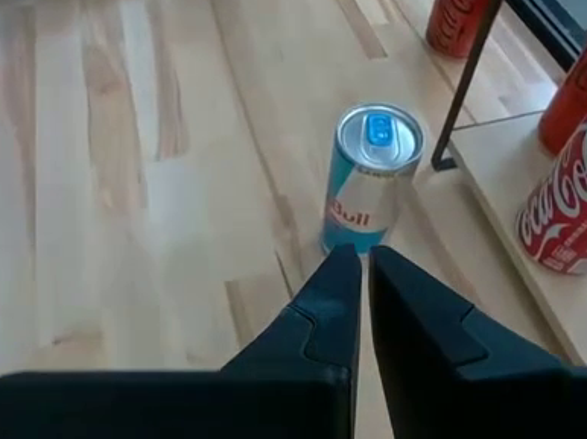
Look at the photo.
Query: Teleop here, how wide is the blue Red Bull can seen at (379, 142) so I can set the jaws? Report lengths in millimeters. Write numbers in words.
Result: Forty-eight millimetres
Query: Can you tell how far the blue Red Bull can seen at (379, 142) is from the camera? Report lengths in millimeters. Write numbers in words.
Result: Two hundred eighty-seven millimetres
